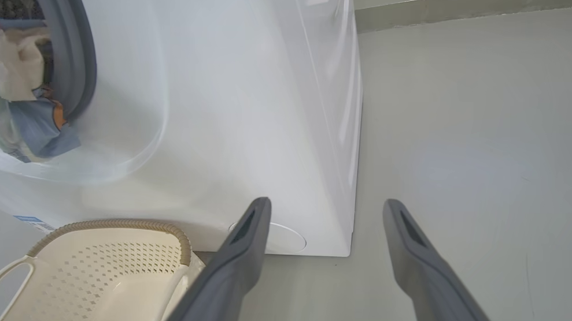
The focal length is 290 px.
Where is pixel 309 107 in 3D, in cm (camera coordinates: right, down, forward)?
(1.9, -4.2, 21.9)

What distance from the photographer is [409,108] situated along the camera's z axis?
579 millimetres

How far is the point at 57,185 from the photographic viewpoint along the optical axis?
1.308 feet

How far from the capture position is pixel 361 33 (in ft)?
2.727

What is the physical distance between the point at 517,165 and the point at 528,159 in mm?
23

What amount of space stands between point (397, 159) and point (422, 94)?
192mm

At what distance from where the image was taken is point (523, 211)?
1.225 feet

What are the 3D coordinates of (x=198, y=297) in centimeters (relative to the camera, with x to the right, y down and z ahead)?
(-1.9, 3.0, 6.5)

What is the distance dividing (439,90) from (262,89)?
0.537m

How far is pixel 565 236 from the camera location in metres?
0.332

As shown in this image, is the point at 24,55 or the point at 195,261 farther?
the point at 195,261

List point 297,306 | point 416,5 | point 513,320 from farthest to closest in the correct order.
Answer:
point 416,5 > point 297,306 > point 513,320

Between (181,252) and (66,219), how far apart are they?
271 mm

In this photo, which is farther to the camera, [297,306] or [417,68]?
[417,68]

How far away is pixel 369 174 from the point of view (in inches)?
19.90

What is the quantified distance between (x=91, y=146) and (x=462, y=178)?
1.723 ft

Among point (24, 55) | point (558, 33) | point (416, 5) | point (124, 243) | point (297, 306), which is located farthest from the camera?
point (416, 5)

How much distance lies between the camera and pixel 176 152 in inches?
10.81

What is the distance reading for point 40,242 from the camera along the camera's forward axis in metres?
0.442

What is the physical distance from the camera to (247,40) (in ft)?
0.558

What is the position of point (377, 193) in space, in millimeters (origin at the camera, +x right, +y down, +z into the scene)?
(160, 57, 472)

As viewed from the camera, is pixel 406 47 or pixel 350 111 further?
pixel 406 47

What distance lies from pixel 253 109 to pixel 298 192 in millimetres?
111
